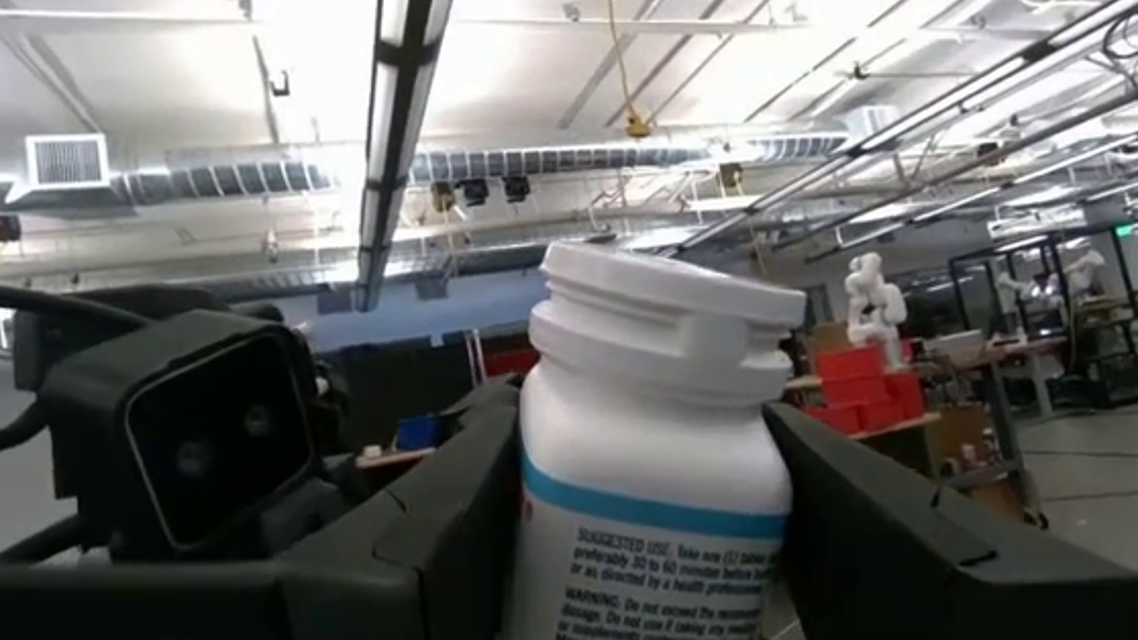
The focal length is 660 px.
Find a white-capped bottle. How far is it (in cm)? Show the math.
Pixel: (655, 475)
Edges: (523, 460), (789, 487)
Size in pixels = sqrt((789 - 523)^2 + (487 - 460)^2) = 267 px
Real size ≈ 3.5 cm
Depth = focal length * real size / size in pixels = 660 * 3.5 / 267 = 8.7 cm
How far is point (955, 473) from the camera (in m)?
3.177
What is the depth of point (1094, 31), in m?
4.106
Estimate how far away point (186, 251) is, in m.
4.629
